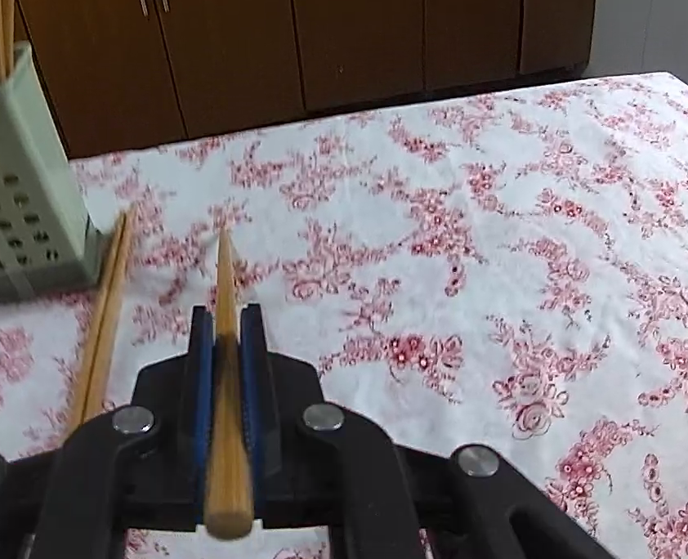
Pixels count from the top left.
Looking through the camera, the spot at pixel column 78, row 480 is about 64 millimetres away.
From where the picture was taken, the spot at pixel column 294, row 508 is about 75 millimetres away.
From the spot at pixel column 250, row 143 to the spot at pixel column 37, row 357 it is 236 millimetres.
Of the spot at pixel column 37, row 357 and the spot at pixel column 171, row 15, the more distant from the viewpoint is the spot at pixel column 171, row 15.
In the real scene, the spot at pixel column 635, row 80 and the spot at pixel column 294, row 508 are separated by 582 millimetres, point to point.
Between the spot at pixel column 654, row 256 and the spot at pixel column 250, row 143, the one that lies farther from the camera is the spot at pixel column 250, row 143.
